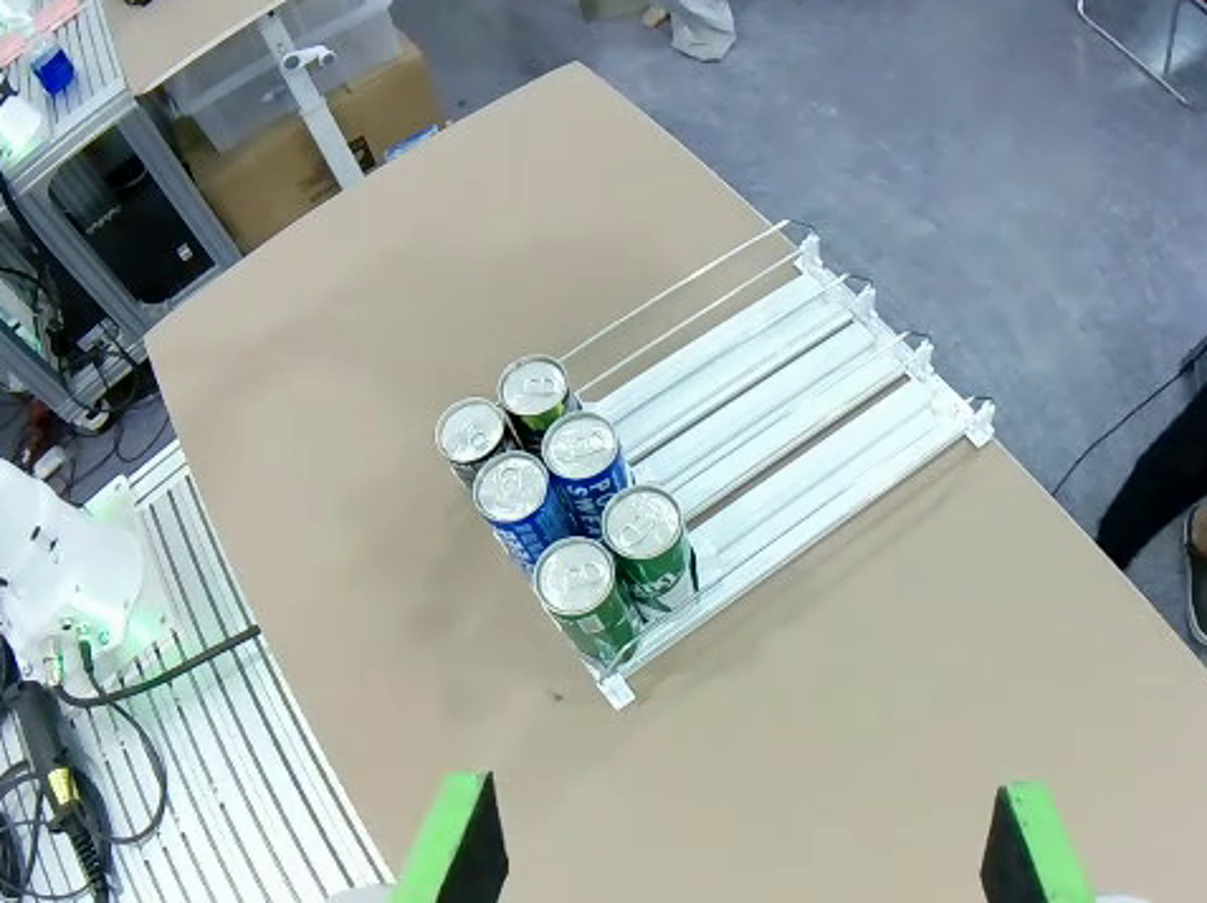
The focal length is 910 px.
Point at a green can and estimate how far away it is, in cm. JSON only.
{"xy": [575, 580], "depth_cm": 56.0}
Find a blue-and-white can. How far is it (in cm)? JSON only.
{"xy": [583, 454], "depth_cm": 59.3}
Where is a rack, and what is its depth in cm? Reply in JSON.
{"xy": [778, 421], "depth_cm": 74.8}
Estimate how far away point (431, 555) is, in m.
0.727
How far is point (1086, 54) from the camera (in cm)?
216.3
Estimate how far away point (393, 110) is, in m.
1.838
